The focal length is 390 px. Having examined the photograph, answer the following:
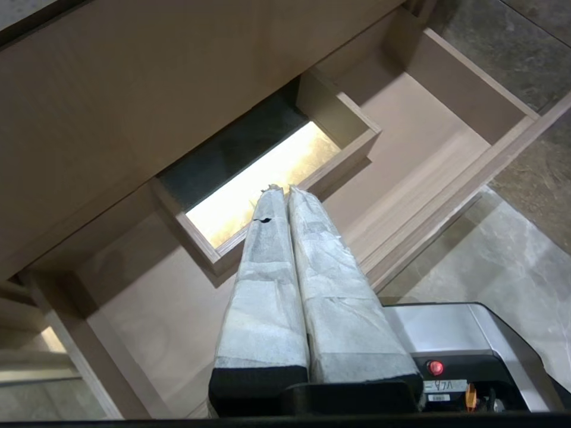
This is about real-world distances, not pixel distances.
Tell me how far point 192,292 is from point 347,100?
47.8 centimetres

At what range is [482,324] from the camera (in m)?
0.76

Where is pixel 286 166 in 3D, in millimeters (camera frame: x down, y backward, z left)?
(-103, -850, 2)

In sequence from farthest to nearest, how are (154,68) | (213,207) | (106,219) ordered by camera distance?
(213,207), (106,219), (154,68)

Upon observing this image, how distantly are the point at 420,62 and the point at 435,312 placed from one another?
0.56 metres

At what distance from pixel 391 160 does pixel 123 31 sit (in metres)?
0.64

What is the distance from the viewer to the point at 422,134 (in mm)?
899

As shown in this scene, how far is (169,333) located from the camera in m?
0.67

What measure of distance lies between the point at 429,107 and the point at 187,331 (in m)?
0.73

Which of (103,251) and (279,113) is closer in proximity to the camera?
(103,251)

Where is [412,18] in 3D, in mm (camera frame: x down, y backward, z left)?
(-418, -848, -267)

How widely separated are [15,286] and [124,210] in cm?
20.5

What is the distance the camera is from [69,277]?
0.67m

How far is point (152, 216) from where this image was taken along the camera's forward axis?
72.4 cm

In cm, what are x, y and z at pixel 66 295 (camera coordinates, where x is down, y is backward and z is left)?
(14.6, -63.8, 38.9)

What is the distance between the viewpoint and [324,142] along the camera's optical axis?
34.19 inches

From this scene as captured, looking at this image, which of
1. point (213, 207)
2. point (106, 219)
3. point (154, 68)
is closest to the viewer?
point (154, 68)

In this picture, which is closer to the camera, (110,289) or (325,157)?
(110,289)

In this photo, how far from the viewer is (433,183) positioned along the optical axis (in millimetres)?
860

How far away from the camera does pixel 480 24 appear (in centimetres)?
85.6

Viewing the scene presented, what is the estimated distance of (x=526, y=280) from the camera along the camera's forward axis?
43.36 inches

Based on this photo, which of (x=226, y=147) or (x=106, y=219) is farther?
(x=226, y=147)

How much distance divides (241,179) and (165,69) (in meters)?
0.40
